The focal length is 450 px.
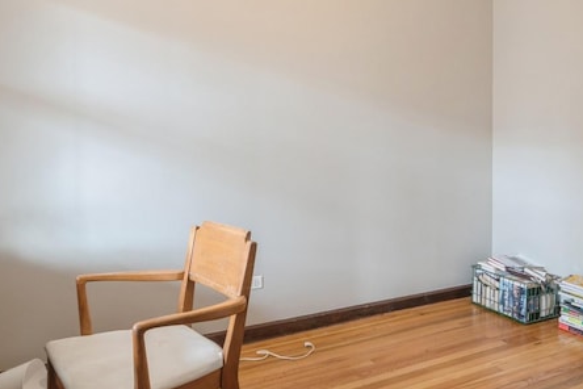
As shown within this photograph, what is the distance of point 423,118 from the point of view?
324cm

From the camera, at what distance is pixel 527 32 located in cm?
316

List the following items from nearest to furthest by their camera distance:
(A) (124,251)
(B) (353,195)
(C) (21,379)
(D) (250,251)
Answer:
(D) (250,251) → (C) (21,379) → (A) (124,251) → (B) (353,195)

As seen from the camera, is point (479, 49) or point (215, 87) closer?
point (215, 87)

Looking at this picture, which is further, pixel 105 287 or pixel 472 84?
pixel 472 84

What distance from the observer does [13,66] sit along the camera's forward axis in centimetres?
228

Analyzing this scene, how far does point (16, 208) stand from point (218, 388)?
1446 mm

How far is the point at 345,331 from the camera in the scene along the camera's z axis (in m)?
2.93

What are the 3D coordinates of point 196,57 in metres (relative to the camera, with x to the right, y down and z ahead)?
(-0.54, -0.79, 2.58)

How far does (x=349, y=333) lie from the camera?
291cm

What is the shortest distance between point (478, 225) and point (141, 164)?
2558 mm

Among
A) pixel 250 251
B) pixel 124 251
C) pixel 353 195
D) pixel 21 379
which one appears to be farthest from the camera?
pixel 353 195

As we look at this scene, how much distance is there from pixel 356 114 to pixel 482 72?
1.25 metres

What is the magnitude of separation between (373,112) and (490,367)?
171 centimetres

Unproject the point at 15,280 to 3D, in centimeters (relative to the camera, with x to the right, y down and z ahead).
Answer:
(-135, 42, 236)

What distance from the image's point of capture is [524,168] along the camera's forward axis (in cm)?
329

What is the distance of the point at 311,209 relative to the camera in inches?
115

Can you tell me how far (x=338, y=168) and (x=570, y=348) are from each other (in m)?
1.76

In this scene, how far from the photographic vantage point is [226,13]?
2618 millimetres

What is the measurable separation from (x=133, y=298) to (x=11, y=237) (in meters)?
0.67

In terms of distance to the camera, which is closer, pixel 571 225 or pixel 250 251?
pixel 250 251

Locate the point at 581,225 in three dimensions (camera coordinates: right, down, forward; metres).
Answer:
(1.97, 0.21, 2.92)

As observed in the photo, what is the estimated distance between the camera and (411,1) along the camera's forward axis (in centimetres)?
312
